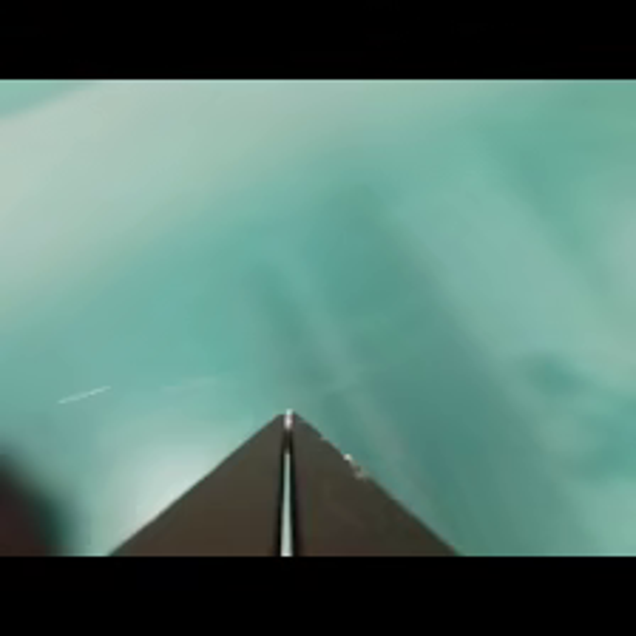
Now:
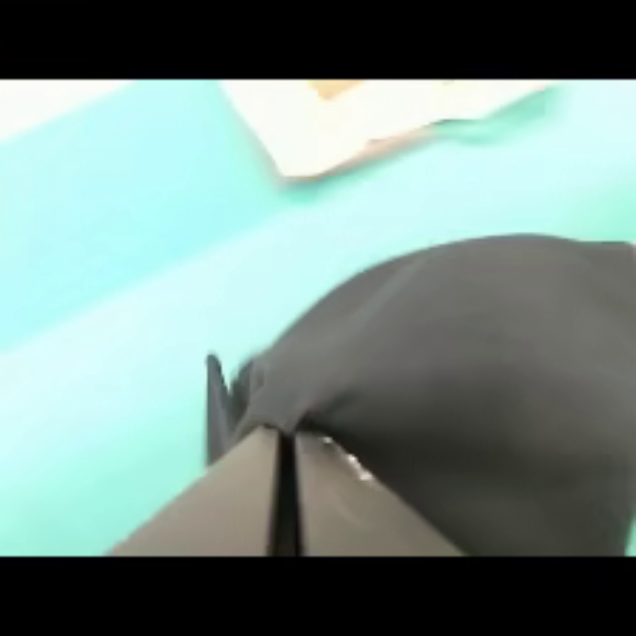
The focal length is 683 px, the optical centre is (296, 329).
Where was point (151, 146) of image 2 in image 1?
out of view
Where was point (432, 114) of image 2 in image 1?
out of view
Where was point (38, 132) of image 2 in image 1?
out of view
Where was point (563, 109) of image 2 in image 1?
out of view
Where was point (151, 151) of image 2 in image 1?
out of view
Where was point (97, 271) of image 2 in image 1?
out of view
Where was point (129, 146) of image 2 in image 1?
out of view
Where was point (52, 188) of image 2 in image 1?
out of view
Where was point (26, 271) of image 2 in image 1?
out of view
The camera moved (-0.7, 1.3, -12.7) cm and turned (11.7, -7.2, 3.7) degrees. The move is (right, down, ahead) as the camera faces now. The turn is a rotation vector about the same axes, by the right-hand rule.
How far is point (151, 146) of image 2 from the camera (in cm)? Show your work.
Same point in image 1: out of view, so can't triangulate
Estimated depth ≈ 78.2 cm
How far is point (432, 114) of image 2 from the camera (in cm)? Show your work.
Same point in image 1: out of view, so can't triangulate
Estimated depth ≈ 71.9 cm
